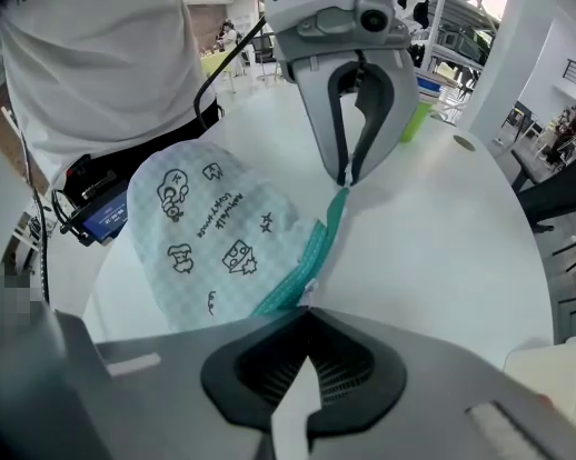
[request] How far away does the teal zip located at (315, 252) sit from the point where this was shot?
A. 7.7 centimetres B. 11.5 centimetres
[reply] B
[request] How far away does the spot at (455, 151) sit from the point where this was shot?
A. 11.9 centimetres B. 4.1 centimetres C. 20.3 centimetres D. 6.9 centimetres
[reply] C
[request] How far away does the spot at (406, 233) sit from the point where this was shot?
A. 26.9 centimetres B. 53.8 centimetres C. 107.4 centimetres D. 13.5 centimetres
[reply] D
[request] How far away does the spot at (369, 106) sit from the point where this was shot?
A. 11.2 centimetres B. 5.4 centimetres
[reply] A
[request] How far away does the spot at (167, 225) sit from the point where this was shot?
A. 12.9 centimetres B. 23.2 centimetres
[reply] A
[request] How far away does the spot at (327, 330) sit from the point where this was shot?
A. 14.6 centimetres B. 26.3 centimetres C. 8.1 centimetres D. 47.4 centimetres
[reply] C
